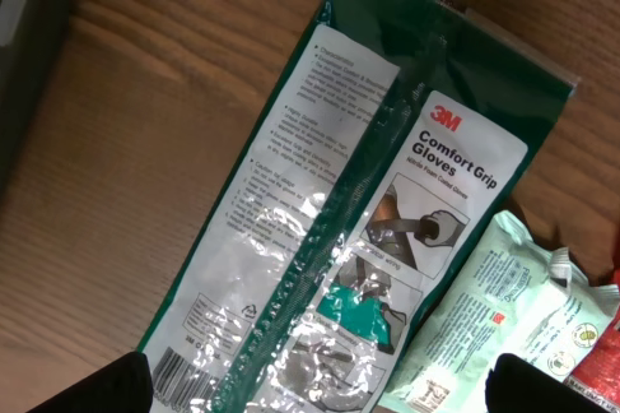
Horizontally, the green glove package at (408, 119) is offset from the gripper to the right.
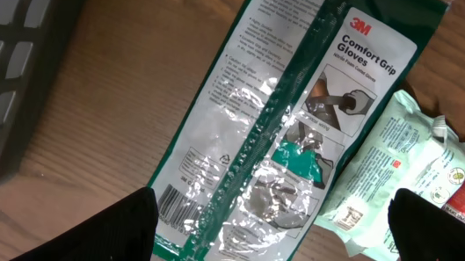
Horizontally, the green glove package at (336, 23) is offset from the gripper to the right.
